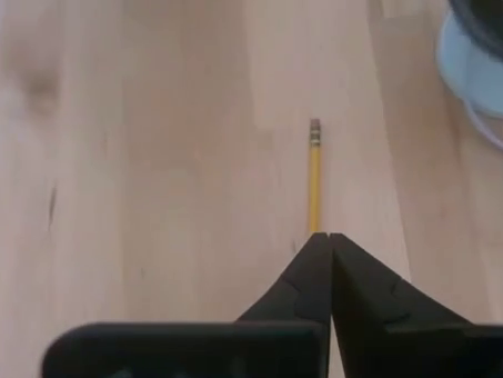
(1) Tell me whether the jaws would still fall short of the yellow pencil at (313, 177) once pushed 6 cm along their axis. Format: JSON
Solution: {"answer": true}
